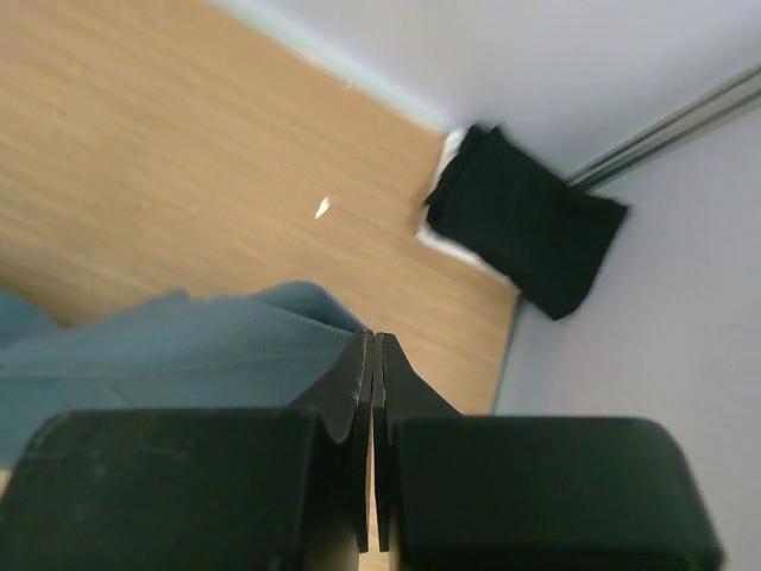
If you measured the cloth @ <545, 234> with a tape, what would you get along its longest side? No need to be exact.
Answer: ~24 cm
